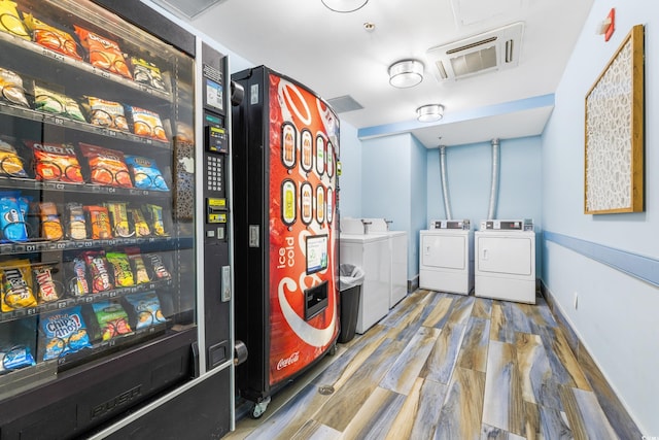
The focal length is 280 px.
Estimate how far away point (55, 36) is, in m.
0.89
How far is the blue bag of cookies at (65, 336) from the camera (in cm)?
93.7
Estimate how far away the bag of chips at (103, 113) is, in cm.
102.8
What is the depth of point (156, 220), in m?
1.21
